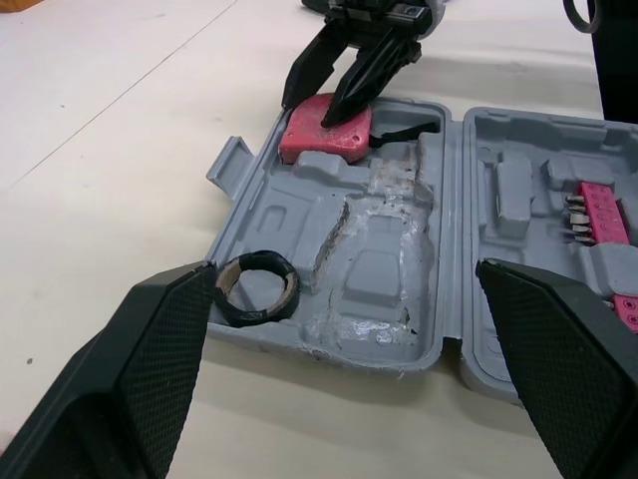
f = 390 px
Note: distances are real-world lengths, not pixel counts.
<question>Pixel (420, 365) is how far from pixel (320, 347)? Answer in a sentence.</question>
<answer>I'd say 4.1 cm.</answer>
<question>Looking at this photo, is pixel (390, 325) or pixel (230, 227) farther from where the picture was taken? Answer in a sentence.</question>
<answer>That's pixel (230, 227).</answer>
<question>Pixel (560, 242): how much farther than pixel (420, 365)? Answer in a sentence.</question>
<answer>The gap is 5.8 cm.</answer>
<question>Please report the distance between the lens and pixel (255, 352). Tell me briefly.</question>
<answer>Close to 18.9 cm.</answer>
<question>Length of the straight line joining pixel (560, 242) and pixel (230, 227)? Tell me briefly.</question>
<answer>Estimated: 18.4 cm.</answer>
<question>Estimate depth: pixel (320, 347). Answer in a sentence.</question>
<answer>The depth is 16.4 cm.</answer>
<question>What depth does the camera see pixel (399, 131) at? Answer in a sentence.</question>
<answer>I'd estimate 27.5 cm.</answer>
